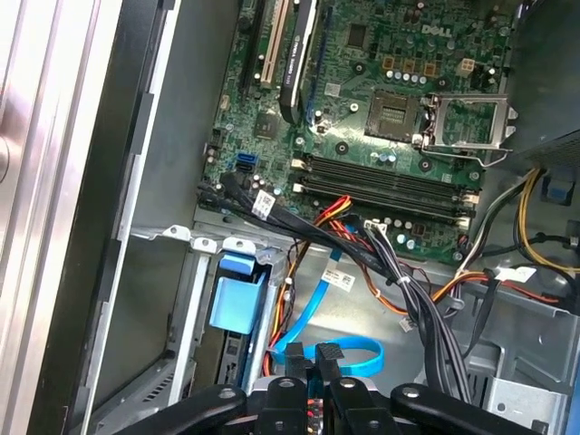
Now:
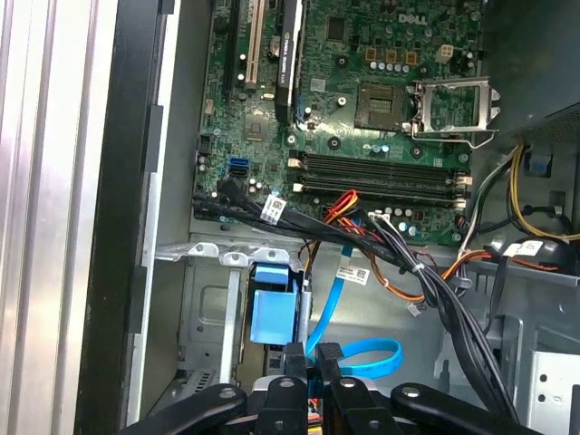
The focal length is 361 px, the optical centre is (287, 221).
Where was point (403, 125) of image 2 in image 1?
[414, 136]
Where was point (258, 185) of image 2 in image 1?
[261, 181]
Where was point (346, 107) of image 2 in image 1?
[358, 113]
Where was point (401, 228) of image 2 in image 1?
[400, 240]
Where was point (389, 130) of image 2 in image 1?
[399, 140]
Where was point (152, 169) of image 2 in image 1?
[137, 152]
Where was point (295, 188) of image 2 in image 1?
[296, 189]
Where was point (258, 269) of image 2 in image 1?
[225, 257]
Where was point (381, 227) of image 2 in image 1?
[374, 236]
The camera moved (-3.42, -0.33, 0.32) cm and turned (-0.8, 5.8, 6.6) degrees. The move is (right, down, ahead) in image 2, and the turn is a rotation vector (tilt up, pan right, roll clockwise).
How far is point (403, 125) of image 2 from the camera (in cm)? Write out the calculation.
In image 1: (414, 136)
Lens distortion: small
With the camera's turn undone = (414, 136) rotated by (0.8, -5.8, -6.6) degrees = (364, 122)
Shift in x = 364 − 403 = -39 px
Pixels from centre = 364 − 287 = 77 px
Depth = (focal length × move right − pixels from centre × move ahead) ÷ shift = (361 × (-3.42) − 77 × 0.32) ÷ (-39) = (-1234.62 − 24.64) ÷ (-39) = -1259.26 ÷ (-39) = 32.3 cm
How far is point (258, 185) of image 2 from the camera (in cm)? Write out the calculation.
In image 1: (261, 181)
Lens distortion: small
With the camera's turn undone = (261, 181) rotated by (0.8, -5.8, -6.6) degrees = (219, 181)
Shift in x = 219 − 258 = -39 px
Pixels from centre = 219 − 287 = -68 px
Depth = (focal length × move right − pixels from centre × move ahead) ÷ shift = (361 × (-3.42) − (-68) × 0.32) ÷ (-39) = (-1234.62 − (-21.76)) ÷ (-39) = -1212.86 ÷ (-39) = 31.1 cm
